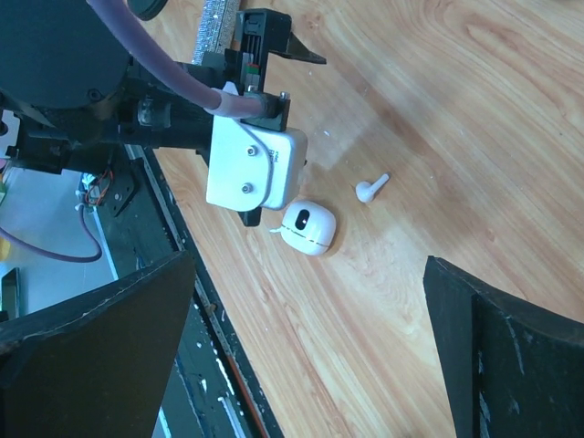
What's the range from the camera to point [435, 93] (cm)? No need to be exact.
It's roughly 31 cm from the lens.

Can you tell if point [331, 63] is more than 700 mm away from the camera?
no

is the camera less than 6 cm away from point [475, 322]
no

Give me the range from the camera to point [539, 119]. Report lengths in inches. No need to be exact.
Roughly 10 in from the viewpoint.

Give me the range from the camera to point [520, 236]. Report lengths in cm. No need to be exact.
Estimated at 26 cm.

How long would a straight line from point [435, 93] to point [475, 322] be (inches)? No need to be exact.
They're about 10 in apart.

